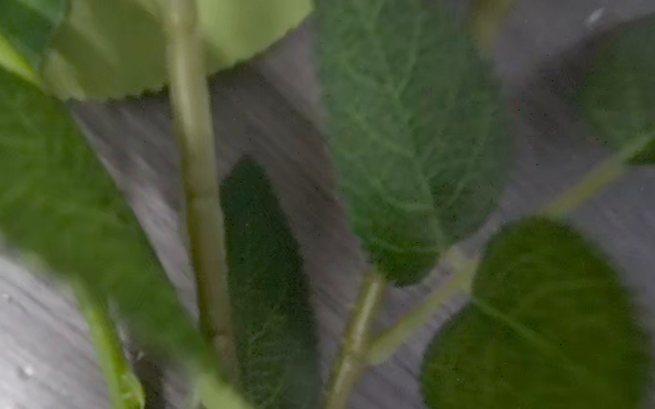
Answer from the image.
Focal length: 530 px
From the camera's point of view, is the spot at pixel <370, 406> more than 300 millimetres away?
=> No.
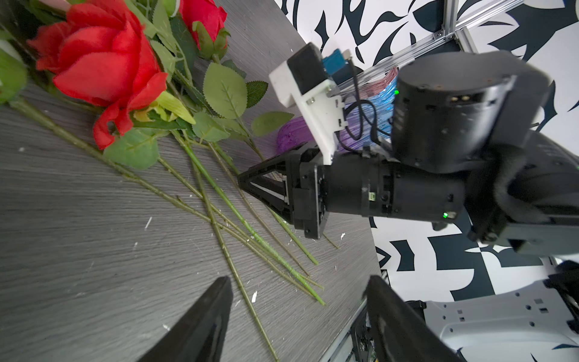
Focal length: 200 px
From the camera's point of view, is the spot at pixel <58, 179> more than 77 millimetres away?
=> Yes.
